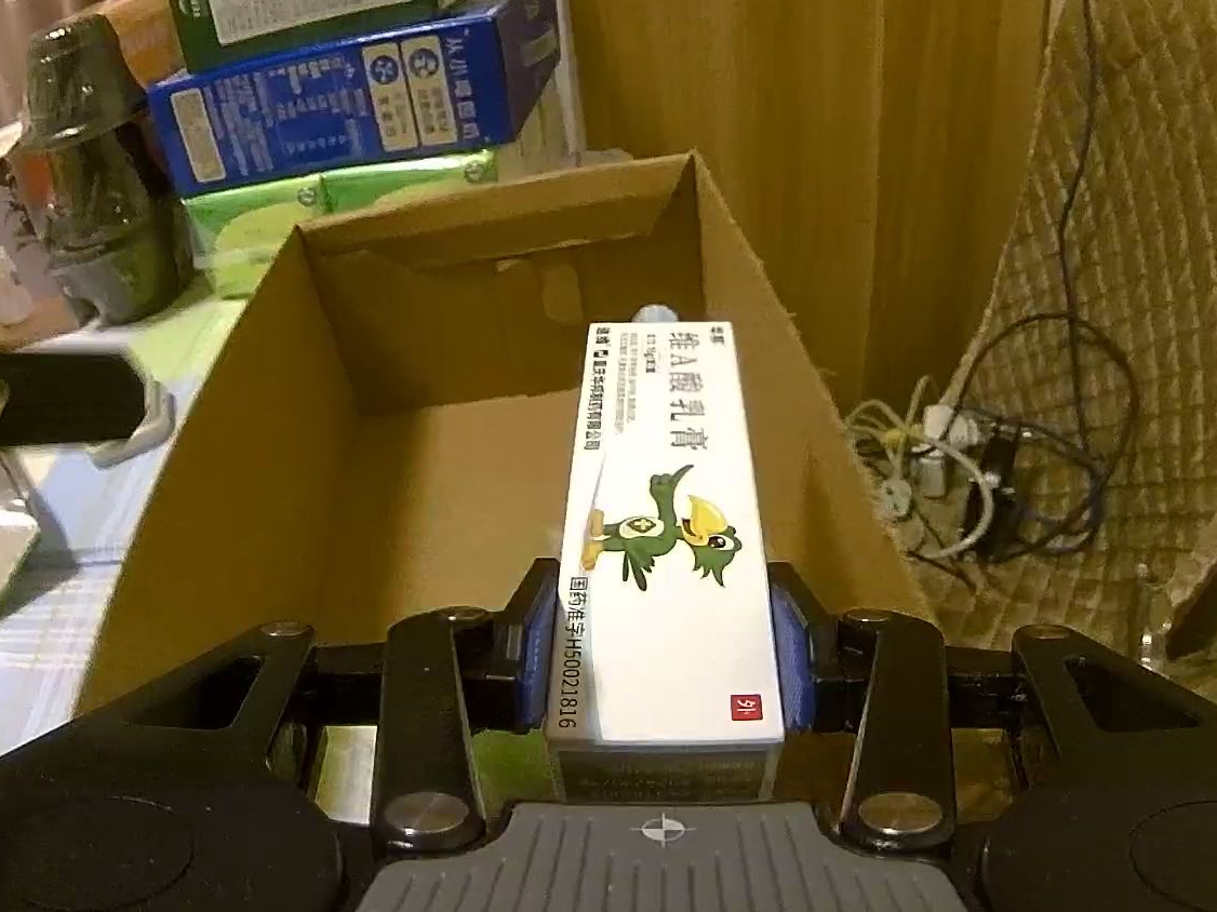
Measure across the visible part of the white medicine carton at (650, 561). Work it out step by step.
Actual size: about 3.3 cm
Edge pixels: (561, 561), (764, 561)
Apparent size = 764 - 561 = 203 px
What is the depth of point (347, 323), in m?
0.407
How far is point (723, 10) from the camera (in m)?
0.681
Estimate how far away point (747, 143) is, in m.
0.762
